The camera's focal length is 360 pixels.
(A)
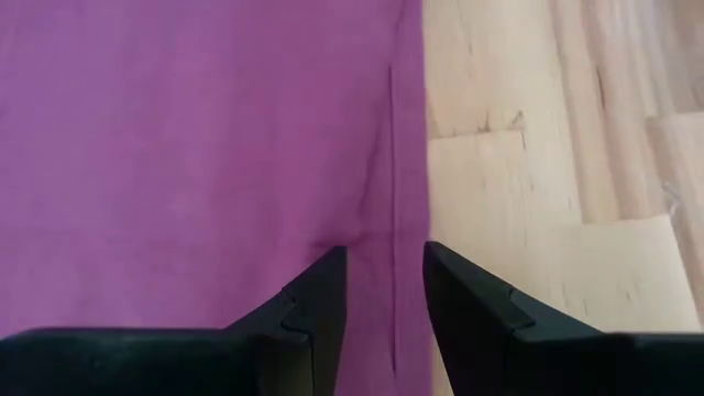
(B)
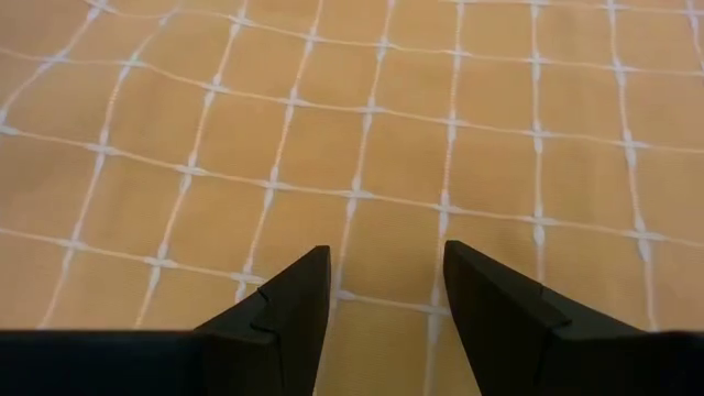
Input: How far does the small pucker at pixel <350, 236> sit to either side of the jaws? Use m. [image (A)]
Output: 0.012 m to the left.
